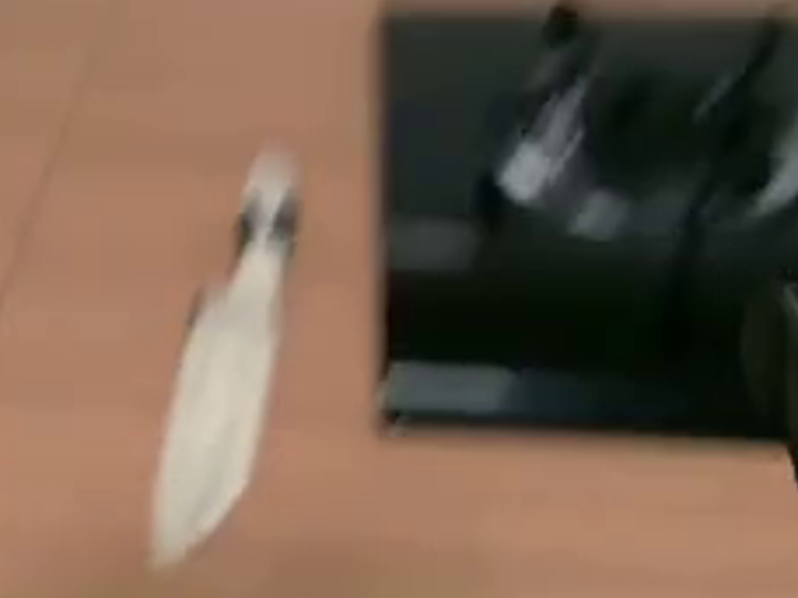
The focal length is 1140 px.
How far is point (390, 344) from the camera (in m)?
0.51
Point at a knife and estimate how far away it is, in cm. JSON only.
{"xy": [222, 393], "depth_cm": 48.2}
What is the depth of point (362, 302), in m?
0.53
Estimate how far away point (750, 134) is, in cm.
57.9
